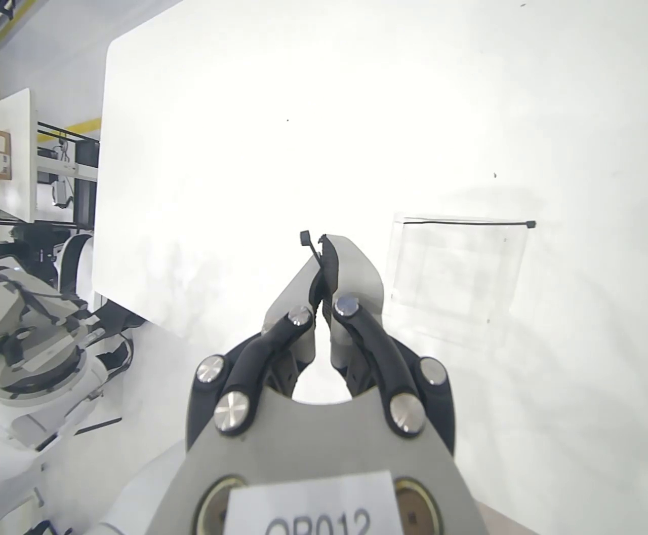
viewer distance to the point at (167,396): 147.8 cm
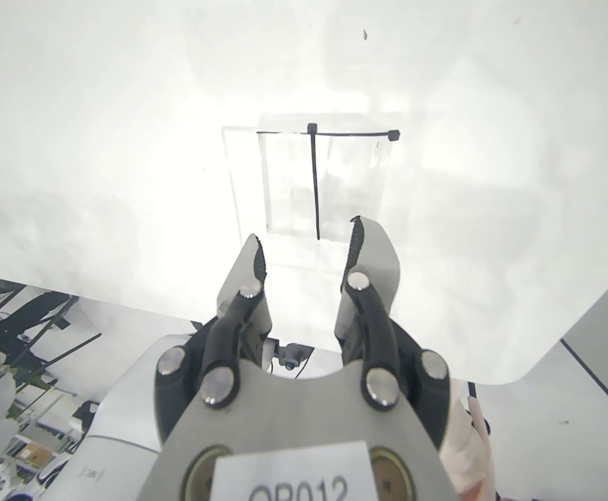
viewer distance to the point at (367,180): 15.6 cm
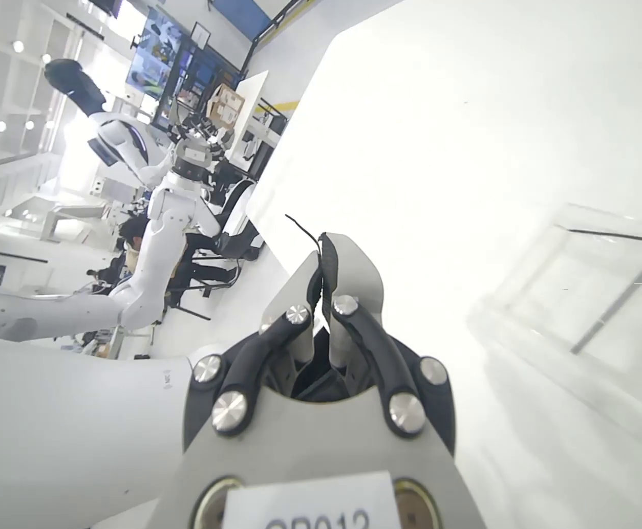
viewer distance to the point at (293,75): 256.3 cm
